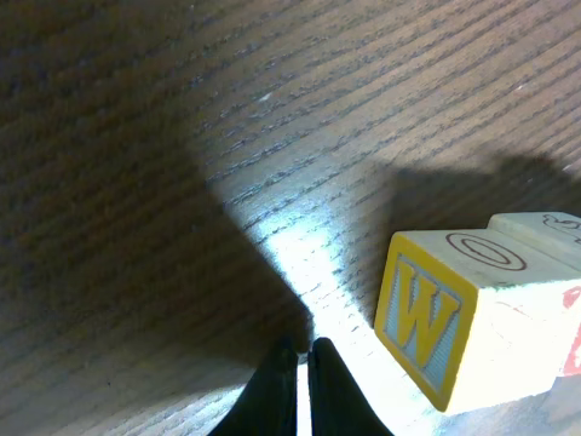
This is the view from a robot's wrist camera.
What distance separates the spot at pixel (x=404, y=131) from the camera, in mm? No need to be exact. 87
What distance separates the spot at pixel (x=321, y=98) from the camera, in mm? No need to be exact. 78
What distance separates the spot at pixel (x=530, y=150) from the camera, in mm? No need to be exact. 101
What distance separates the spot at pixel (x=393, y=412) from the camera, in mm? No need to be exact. 118
